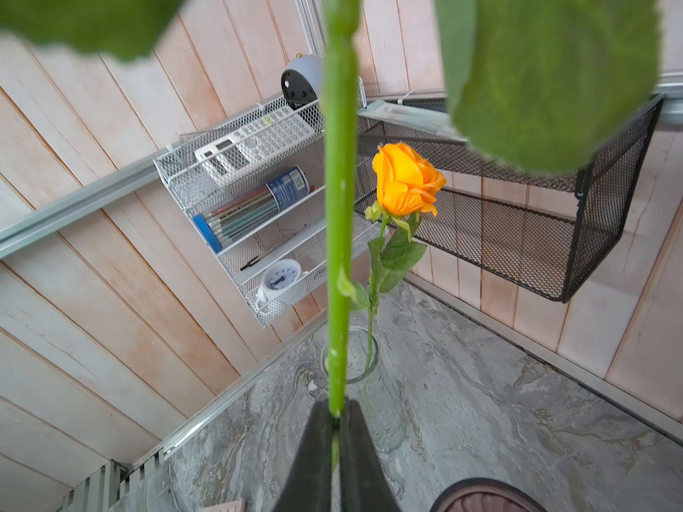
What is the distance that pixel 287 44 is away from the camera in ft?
1.622

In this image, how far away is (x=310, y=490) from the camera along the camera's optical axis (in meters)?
0.060

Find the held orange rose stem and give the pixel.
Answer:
[338,222]

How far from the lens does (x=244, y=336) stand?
64.5 cm

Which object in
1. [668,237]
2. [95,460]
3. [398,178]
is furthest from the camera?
[95,460]

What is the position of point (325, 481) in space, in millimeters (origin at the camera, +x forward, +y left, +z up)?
(63, 3, -46)

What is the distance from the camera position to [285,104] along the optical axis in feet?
1.503

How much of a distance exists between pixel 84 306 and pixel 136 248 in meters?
0.121

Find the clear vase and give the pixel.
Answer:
[380, 408]

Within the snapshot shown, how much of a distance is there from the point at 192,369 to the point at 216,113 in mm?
477

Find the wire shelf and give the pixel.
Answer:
(179, 175)

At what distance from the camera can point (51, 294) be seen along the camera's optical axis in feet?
1.434

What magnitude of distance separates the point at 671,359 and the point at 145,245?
2.548 ft

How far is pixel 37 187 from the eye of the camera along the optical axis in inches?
15.32

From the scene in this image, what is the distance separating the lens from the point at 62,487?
1.809 ft

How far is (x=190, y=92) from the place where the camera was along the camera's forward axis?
445mm

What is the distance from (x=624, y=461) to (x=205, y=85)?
0.756 m

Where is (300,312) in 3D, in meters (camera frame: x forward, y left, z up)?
(0.703, 0.103, -0.129)

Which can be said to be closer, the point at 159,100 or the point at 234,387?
the point at 159,100

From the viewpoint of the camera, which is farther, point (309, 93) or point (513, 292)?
point (513, 292)
